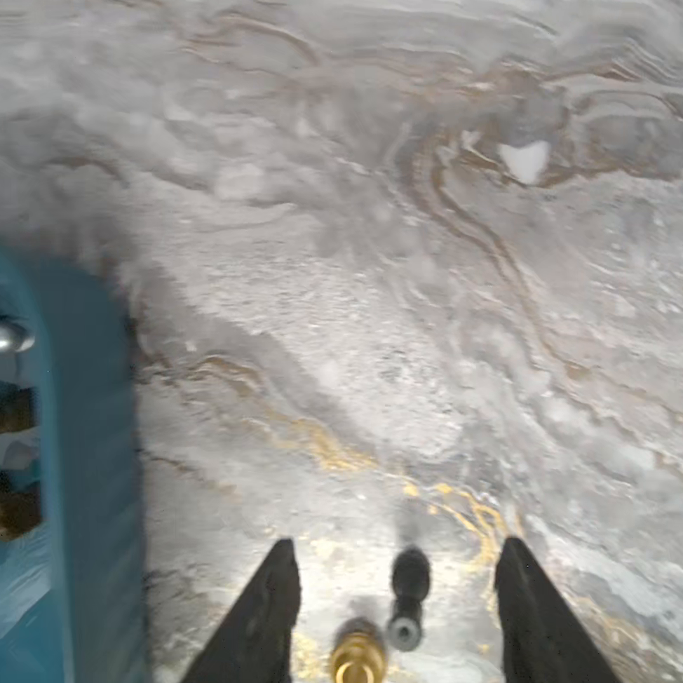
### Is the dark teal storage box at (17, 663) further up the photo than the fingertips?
No.

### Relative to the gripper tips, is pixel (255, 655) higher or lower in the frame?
Lower.

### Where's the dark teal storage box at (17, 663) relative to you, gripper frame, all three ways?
Left by 17.9cm, down by 15.1cm, forward by 6.0cm.

